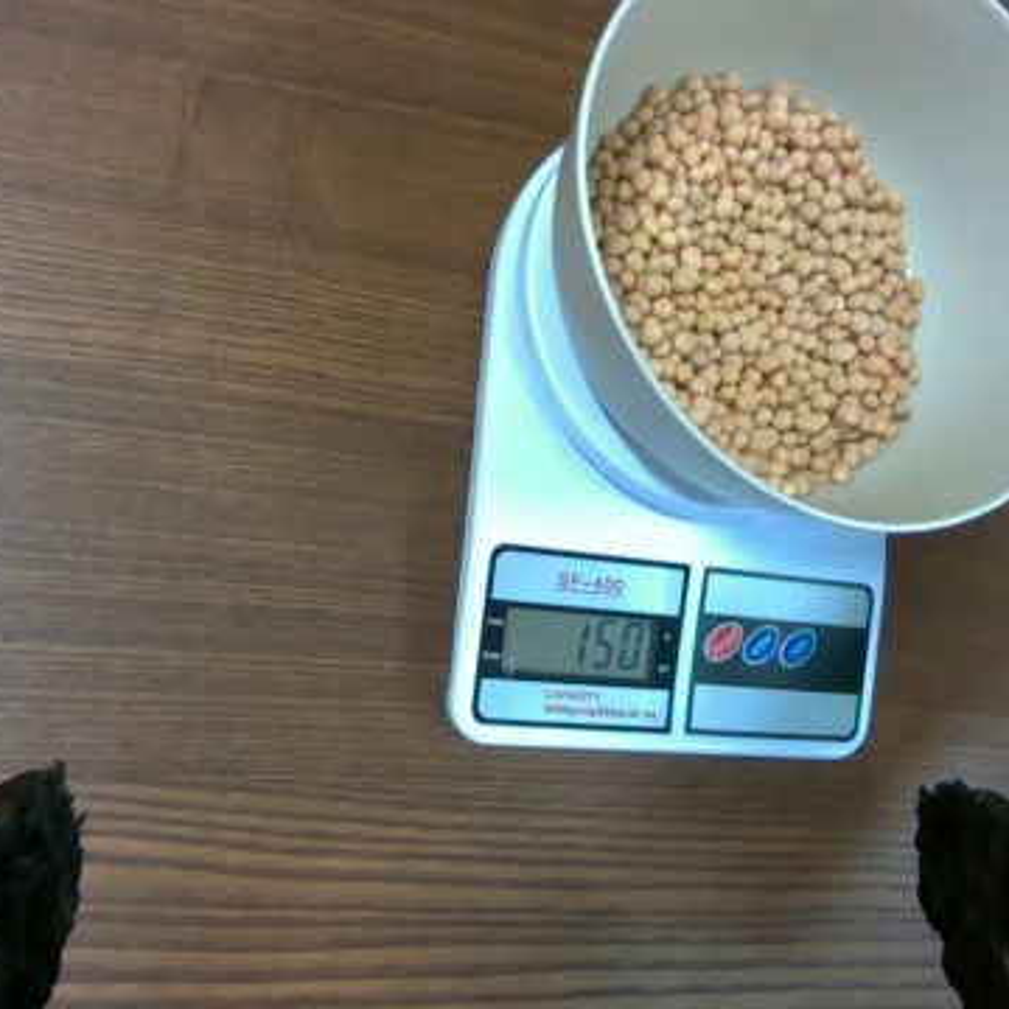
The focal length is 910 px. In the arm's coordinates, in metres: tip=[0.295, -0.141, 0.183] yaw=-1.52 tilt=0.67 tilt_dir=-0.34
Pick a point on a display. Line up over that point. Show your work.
Display: pixel (559, 643)
Going straight down, the gripper lands at: (333, 707)
Offset right in the picture ≈ 0.066 m
Offset up in the picture ≈ 0.021 m
Picture right, in the arm's axes = (cos(yaw), sin(yaw)) = (cos(-1.52), sin(-1.52)) = (0.051, -0.999)
Picture up, in the arm's axes = (-sin(yaw), cos(yaw)) = (0.999, 0.051)
Move = offset right × picture right + offset up × picture up = 0.066 × (0.051, -0.999) + 0.021 × (0.999, 0.051) = (0.024, -0.065) m
Goal = tip + move = (0.295, -0.141) + (0.024, -0.065) = (0.319, -0.206) m
Length of the move = √(0.024² + (-0.065)²) = 0.069 m
Lined up to begin with (within 0.02 m)? 0.069 ≥ 0.02, so no
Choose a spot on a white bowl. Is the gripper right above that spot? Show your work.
White bowl: pixel (926, 68)
Going straight down, the gripper lands at: (333, 707)
Offset right in the picture ≈ 0.161 m
Offset up in the picture ≈ 0.195 m
Picture right, in the arm's axes = (cos(yaw), sin(yaw)) = (cos(-1.52), sin(-1.52)) = (0.051, -0.999)
Picture up, in the arm's axes = (-sin(yaw), cos(yaw)) = (0.999, 0.051)
Move = offset right × picture right + offset up × picture up = 0.161 × (0.051, -0.999) + 0.195 × (0.999, 0.051) = (0.203, -0.151) m
Goal = tip + move = (0.295, -0.141) + (0.203, -0.151) = (0.498, -0.292) m
Length of the move = √(0.203² + (-0.151)²) = 0.253 m
Lined up (within 0.02 m)? 0.253 ≥ 0.02, so no
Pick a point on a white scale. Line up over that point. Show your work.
White scale: pixel (665, 612)
Going straight down, the gripper lands at: (333, 707)
Offset right in the picture ≈ 0.103 m
Offset up in the picture ≈ 0.031 m
Picture right, in the arm's axes = (cos(yaw), sin(yaw)) = (cos(-1.52), sin(-1.52)) = (0.051, -0.999)
Picture up, in the arm's axes = (-sin(yaw), cos(yaw)) = (0.999, 0.051)
Move = offset right × picture right + offset up × picture up = 0.103 × (0.051, -0.999) + 0.031 × (0.999, 0.051) = (0.036, -0.101) m
Goal = tip + move = (0.295, -0.141) + (0.036, -0.101) = (0.331, -0.242) m
Length of the move = √(0.036² + (-0.101)²) = 0.107 m
Lined up to begin with (within 0.02 m)? 0.107 ≥ 0.02, so no
